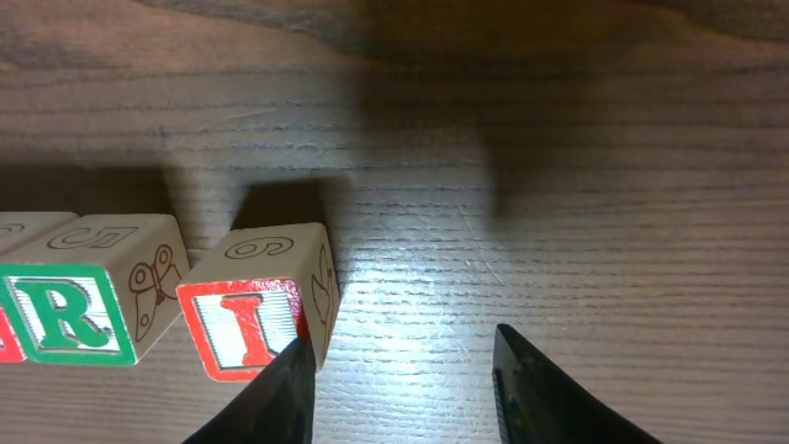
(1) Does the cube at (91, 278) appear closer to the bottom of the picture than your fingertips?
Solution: no
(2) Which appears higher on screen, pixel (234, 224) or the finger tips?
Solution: pixel (234, 224)
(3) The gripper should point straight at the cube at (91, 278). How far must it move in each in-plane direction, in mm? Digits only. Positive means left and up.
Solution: 69, 21
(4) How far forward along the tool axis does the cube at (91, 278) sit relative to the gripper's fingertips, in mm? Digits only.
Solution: 5
